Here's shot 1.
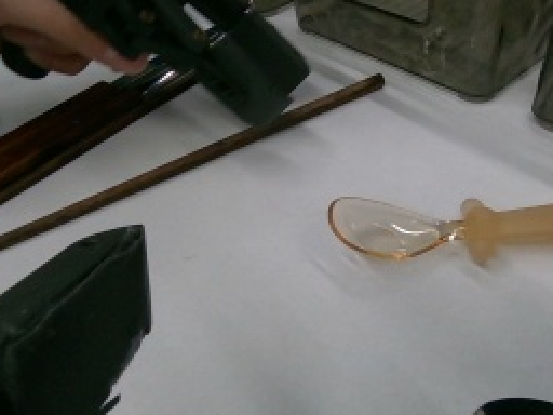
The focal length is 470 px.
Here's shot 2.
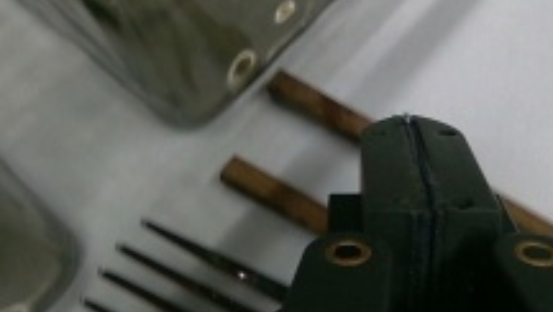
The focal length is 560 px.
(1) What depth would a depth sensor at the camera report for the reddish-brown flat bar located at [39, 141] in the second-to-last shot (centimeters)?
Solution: 25.7 cm
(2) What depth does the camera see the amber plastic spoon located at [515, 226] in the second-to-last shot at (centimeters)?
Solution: 15.8 cm
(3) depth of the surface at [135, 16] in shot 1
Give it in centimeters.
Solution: 18.2 cm
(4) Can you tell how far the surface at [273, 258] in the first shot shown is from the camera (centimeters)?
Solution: 18.1 cm
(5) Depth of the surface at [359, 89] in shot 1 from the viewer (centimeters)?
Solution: 24.6 cm
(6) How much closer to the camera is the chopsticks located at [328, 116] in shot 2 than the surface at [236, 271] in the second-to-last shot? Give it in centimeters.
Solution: 4.9 cm
